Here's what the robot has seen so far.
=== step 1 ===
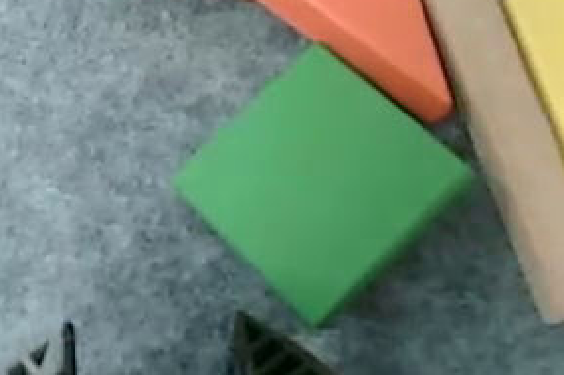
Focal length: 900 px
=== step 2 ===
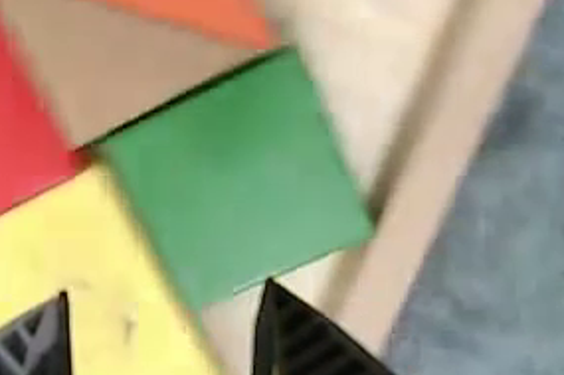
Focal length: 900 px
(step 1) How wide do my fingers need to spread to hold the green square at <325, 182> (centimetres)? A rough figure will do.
3
